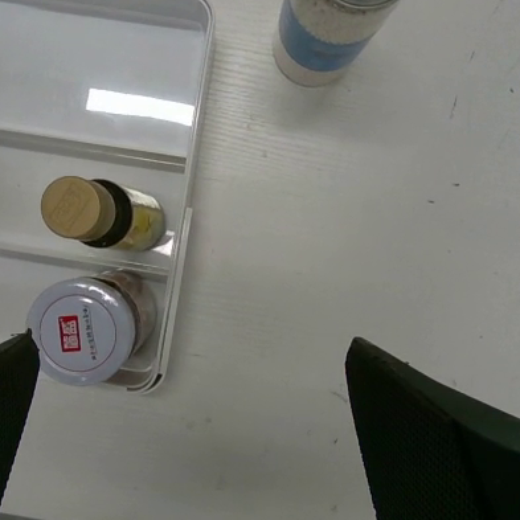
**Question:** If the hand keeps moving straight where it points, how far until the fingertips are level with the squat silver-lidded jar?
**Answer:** That'd be 17.9 cm.

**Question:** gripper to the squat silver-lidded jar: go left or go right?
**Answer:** Going by the photo, right.

